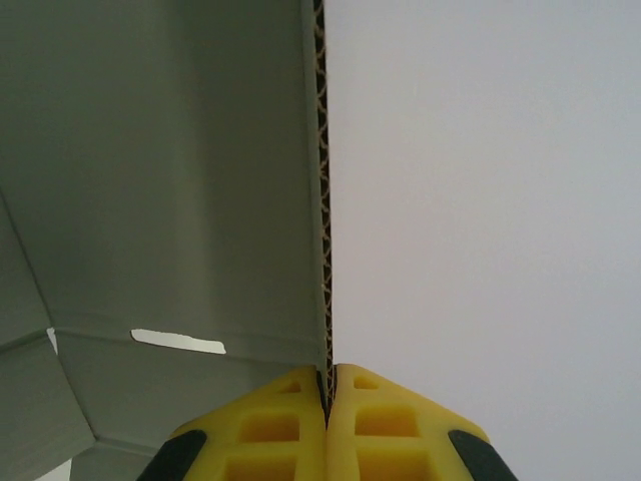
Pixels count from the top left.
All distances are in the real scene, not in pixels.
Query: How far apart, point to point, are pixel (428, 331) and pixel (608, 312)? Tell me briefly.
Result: They're about 0.184 metres apart.
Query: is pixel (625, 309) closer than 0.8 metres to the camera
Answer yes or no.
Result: yes
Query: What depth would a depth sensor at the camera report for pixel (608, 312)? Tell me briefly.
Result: Approximately 0.376 metres.
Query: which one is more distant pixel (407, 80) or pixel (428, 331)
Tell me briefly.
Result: The farther one is pixel (428, 331).
